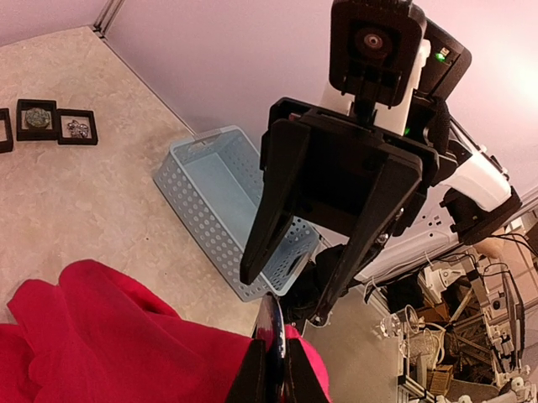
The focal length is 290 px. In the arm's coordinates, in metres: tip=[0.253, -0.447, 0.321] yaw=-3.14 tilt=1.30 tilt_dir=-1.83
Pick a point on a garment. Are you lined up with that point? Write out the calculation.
Garment: pixel (94, 337)
Spot straight below the gripper: (99, 377)
Error right in the image ≈ -0.015 m
Error up in the image ≈ 0.040 m
Image right, in the arm's axes = (cos(yaw), sin(yaw)) = (cos(-3.14), sin(-3.14)) = (-1.000, -0.002)
Image up, in the arm's axes = (-sin(yaw), cos(yaw)) = (0.002, -1.000)
Move = error right * image right + error up * image up = -0.015 * (-1.000, -0.002) + 0.040 * (0.002, -1.000) = (0.015, -0.040) m
New position = tip + move = (0.253, -0.447) + (0.015, -0.040) = (0.268, -0.487) m
Distance to move = sqrt(0.015^2 + (-0.040)^2) = 0.043 m
Lined up (within 0.02 m)? 0.043 >= 0.02, so no
